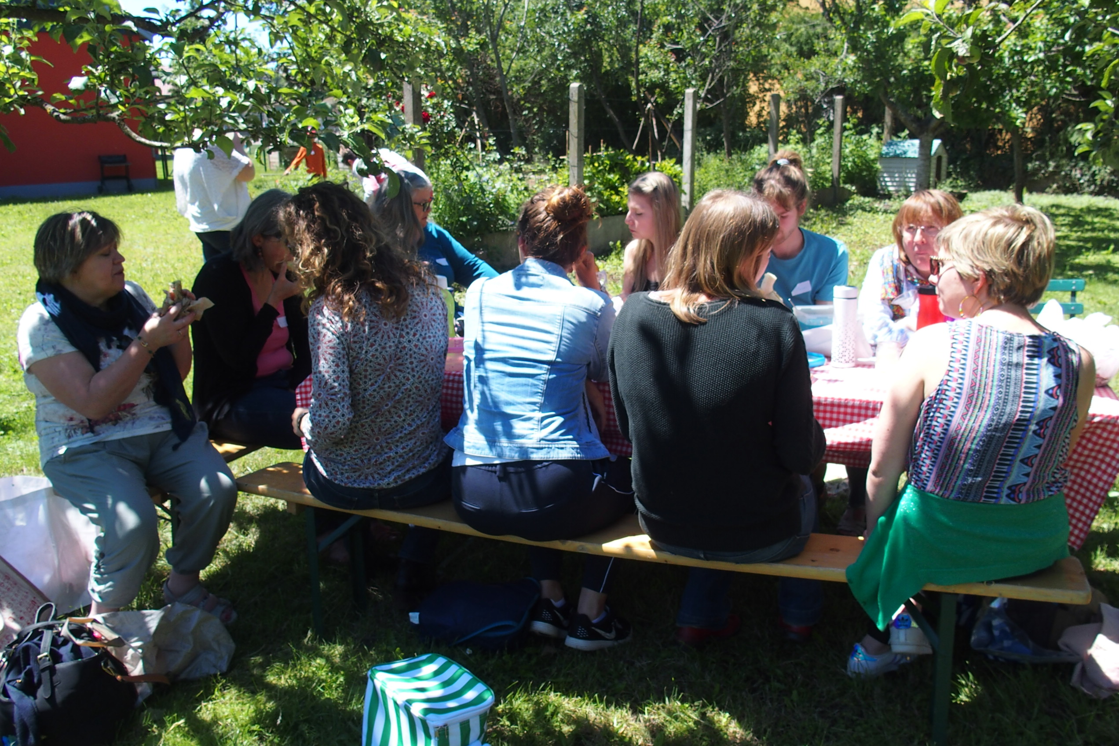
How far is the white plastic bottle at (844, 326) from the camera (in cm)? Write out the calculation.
Opposite edges: (845, 285), (843, 367)
True span ≈ 26.7 cm
Apparent span = √((845 − 843)² + (367 − 285)²) = 82 px
Focal length ≈ 840 px
Distance from the camera = focal length × true span / apparent span = 840 × 26.7 / 82 = 273.5 cm
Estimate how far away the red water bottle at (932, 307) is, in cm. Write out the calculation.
Opposite edges: (920, 285), (920, 329)
True span ≈ 14.0 cm
Apparent span = 329 − 285 = 44 px
Distance from the camera = focal length × true span / apparent span = 840 × 14.0 / 44 = 267.3 cm
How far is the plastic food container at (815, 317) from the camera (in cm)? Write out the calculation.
Opposite edges: (793, 313), (833, 312)
True span ≈ 14.9 cm
Apparent span = √((833 − 793)² + (313 − 312)²) = 40 px
Distance from the camera = focal length × true span / apparent span = 840 × 14.9 / 40 = 312.9 cm
